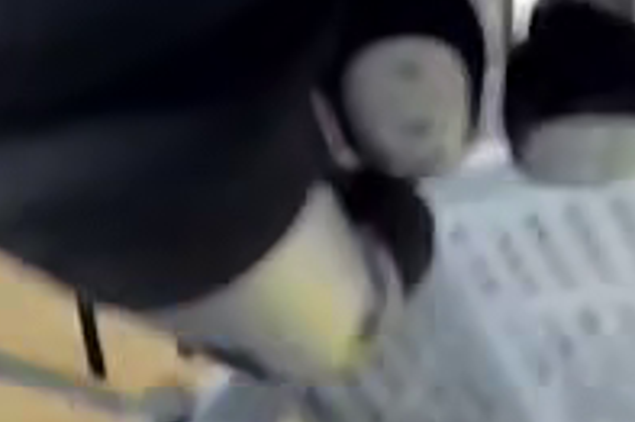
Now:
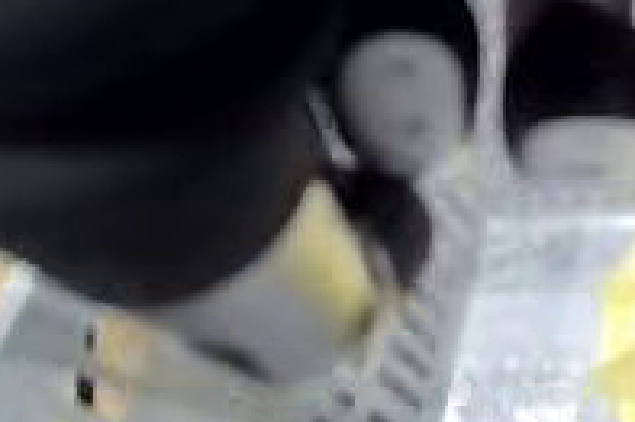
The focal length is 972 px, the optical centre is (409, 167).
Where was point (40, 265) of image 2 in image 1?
on the gripper
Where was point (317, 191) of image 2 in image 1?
on the gripper
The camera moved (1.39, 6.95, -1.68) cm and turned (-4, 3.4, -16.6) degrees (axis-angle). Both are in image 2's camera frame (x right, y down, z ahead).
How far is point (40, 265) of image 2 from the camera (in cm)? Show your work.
Match in image 1: it moves with the camera, so can't triangulate
Depth by eye ~ 7.8 cm
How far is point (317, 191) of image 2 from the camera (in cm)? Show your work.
Match in image 1: it moves with the camera, so can't triangulate
Depth by eye ~ 9.4 cm
